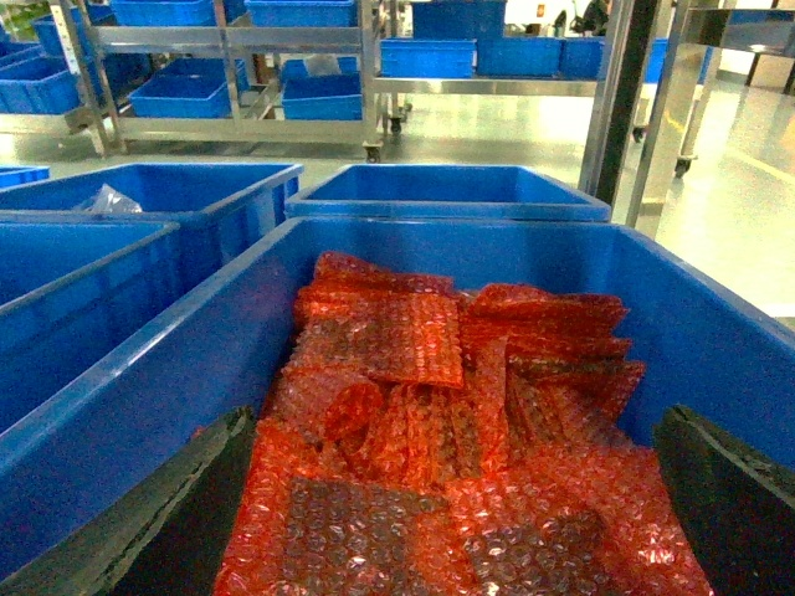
Under 600 mm from my fingertips to the blue tray seen at (686, 316)? Reply YES or NO.
YES.
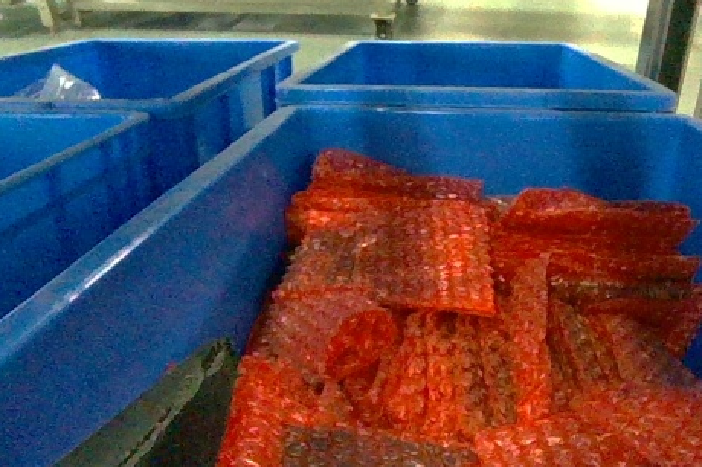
Under 400 mm from my fingertips to the blue tray seen at (125, 312)? Reply YES or NO.
YES.
